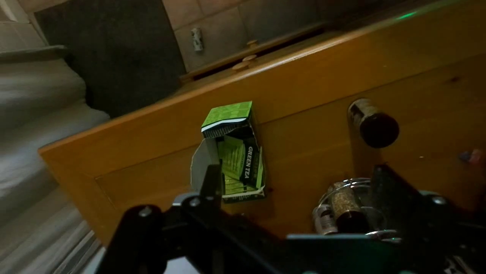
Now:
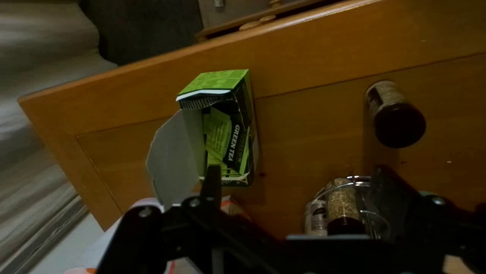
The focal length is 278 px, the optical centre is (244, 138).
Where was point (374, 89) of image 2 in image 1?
[354, 106]
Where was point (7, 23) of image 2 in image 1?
[1, 84]
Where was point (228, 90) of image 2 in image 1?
[244, 118]
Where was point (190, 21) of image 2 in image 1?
[173, 65]
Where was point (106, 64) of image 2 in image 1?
[95, 112]
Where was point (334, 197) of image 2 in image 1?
[337, 197]
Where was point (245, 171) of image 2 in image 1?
[261, 185]
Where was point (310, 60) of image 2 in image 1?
[301, 88]
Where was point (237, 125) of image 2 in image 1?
[250, 147]
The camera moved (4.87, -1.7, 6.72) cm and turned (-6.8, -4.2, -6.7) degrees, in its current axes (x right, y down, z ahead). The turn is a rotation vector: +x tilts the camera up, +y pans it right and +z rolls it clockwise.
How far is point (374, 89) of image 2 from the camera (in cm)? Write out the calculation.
Same point in image 1: (354, 106)
Lens distortion: small
Corrected for the turn = (354, 106) rotated by (6.8, 4.2, 6.7) degrees = (386, 85)
Parallax in x = 386 - 374 = 12 px
Pixels from centre = 386 - 244 = 142 px
Depth = (focal length * move right - pixels from centre * move ahead) / parallax = (278 * 4.87 - 142 * 6.72) / 12 = (1353.86 - 954.24) / 12 = 399.62 / 12 = 33.3 cm
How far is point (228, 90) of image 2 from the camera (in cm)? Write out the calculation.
Same point in image 1: (244, 118)
Lens distortion: small
Corrected for the turn = (244, 118) rotated by (6.8, 4.2, 6.7) degrees = (269, 86)
Parallax in x = 269 - 228 = 41 px
Pixels from centre = 269 - 244 = 25 px
Depth = (focal length * move right - pixels from centre * move ahead) / parallax = (278 * 4.87 - 25 * 6.72) / 41 = (1353.86 - 168) / 41 = 1185.86 / 41 = 28.9 cm
